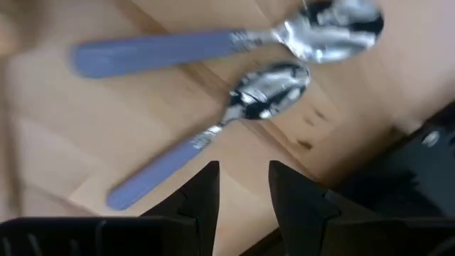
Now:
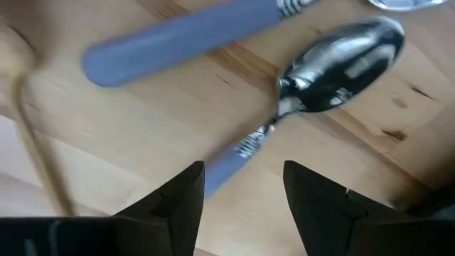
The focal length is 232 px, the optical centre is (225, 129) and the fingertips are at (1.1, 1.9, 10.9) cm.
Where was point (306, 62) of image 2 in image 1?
[251, 83]
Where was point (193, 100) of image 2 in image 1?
[160, 100]
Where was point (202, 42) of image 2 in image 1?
[177, 56]
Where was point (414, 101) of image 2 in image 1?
[316, 120]
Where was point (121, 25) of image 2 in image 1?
[110, 31]
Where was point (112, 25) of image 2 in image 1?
[104, 30]
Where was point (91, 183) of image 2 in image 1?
[48, 165]
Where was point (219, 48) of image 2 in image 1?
[188, 63]
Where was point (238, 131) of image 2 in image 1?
[192, 129]
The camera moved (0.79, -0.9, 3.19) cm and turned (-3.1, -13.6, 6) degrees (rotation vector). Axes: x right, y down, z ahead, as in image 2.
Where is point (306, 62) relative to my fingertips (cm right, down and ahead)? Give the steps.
In image 1: (251, 83)
Lens distortion: small
Without the rotation = (251, 83) rotated by (3.1, 13.6, -6) degrees = (304, 61)
Parallax in x = 304 - 306 = -2 px, too small to triangulate
Depth ≈ 9.3 cm
Right of the camera = (x - centre x) × depth / focal length = (306 - 225) × 9.3 / 232 = 3.2 cm
Down from the camera = (y - centre y) × depth / focal length = (62 - 129) × 9.3 / 232 = -2.7 cm
Offset = (right, down, depth) - fingertips = (3.2, -2.7, 9.3) - (1.1, 1.9, 10.9) = (2.1, -4.6, -1.6) cm
Between the fingers? no
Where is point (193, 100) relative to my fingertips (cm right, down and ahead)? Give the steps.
In image 1: (160, 100)
Lens distortion: small
Without the rotation = (160, 100) rotated by (3.1, 13.6, -6) degrees = (213, 92)
Parallax in x = 213 - 193 = 20 px
Pixels from centre = 213 - 225 = -12 px
Depth = (focal length × move right - pixels from centre × move ahead) / parallax = (232 × 0.79 - (-12) × 3.19) / 20 = (183.28 - (-38.28)) / 20 = 221.56 / 20 = 11.1 cm
Right of the camera = (x - centre x) × depth / focal length = (193 - 225) × 11.1 / 232 = -1.5 cm
Down from the camera = (y - centre y) × depth / focal length = (100 - 129) × 11.1 / 232 = -1.4 cm
Offset = (right, down, depth) - fingertips = (-1.5, -1.4, 11.1) - (1.1, 1.9, 10.9) = (-2.6, -3.3, 0.2) cm
Between the fingers? no
